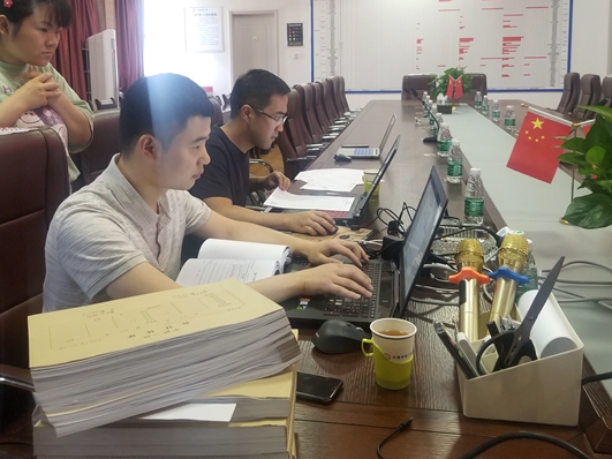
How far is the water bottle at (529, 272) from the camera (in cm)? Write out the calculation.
Edge pixels: (531, 240), (517, 298)
Real size across the view ~ 12.4 cm
Size in the image = sqrt((531 - 517)**2 + (298 - 240)**2) = 60 px
Focal length ~ 610 px
Depth = focal length * real size / size in the image = 610 * 12.4 / 60 = 126.1 cm
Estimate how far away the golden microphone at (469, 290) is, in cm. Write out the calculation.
Edge pixels: (460, 241), (477, 339)
Real size across the view ~ 16.9 cm
Size in the image = sqrt((477 - 460)**2 + (339 - 241)**2) = 99 px
Depth = focal length * real size / size in the image = 610 * 16.9 / 99 = 104.1 cm
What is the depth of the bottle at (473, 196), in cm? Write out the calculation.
Edge pixels: (474, 167), (473, 223)
Real size across the view ~ 18.1 cm
Size in the image = sqrt((474 - 473)**2 + (223 - 167)**2) = 56 px
Depth = focal length * real size / size in the image = 610 * 18.1 / 56 = 197.2 cm
